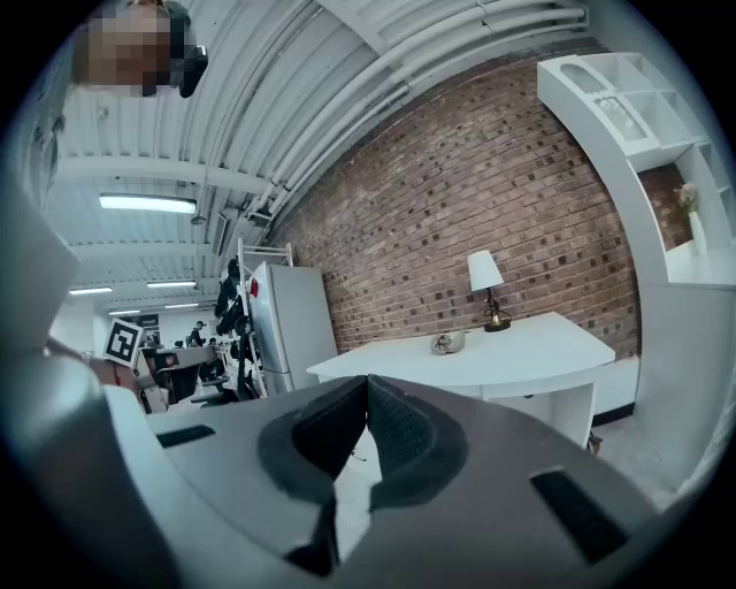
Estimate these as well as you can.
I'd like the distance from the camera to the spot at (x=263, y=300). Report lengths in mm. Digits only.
1193

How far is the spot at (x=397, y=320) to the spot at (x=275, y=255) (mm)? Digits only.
1553

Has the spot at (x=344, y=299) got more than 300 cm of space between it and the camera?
No

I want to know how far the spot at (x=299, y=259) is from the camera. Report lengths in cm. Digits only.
194.2

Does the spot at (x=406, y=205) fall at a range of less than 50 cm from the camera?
No

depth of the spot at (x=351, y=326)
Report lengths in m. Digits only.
1.476

